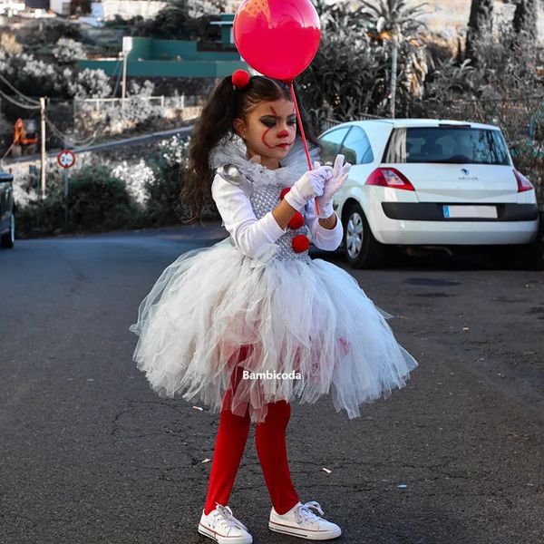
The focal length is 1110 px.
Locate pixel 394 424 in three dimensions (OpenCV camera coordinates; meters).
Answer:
(0.61, 0.76, 5.50)

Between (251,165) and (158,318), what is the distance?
66 cm

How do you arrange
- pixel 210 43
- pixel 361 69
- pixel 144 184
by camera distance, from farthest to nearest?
pixel 210 43 → pixel 144 184 → pixel 361 69

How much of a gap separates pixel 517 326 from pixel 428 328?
0.66 meters

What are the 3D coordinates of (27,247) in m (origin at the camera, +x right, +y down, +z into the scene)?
(-4.36, -0.44, 19.81)

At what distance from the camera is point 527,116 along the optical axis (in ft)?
48.3

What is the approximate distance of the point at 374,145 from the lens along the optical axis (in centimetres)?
1172

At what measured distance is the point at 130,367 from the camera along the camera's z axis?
6828 millimetres

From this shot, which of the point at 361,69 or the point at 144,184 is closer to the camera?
the point at 361,69

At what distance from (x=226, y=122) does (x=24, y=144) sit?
57.6 metres

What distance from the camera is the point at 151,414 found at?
18.6ft

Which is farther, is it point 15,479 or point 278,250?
point 15,479

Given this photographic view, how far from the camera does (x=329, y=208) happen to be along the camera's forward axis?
3828mm

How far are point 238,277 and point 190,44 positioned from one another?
70.4 metres

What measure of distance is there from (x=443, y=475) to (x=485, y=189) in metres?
6.97

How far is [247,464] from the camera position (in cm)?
480

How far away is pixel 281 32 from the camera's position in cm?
384

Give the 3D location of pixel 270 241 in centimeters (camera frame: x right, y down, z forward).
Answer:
(0, -10, 366)

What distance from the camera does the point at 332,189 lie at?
3.68 m

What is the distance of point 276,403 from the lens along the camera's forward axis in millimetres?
3850

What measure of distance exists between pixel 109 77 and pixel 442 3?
22.6 meters

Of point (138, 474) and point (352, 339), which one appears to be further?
point (138, 474)

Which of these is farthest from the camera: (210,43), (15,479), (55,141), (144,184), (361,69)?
(210,43)
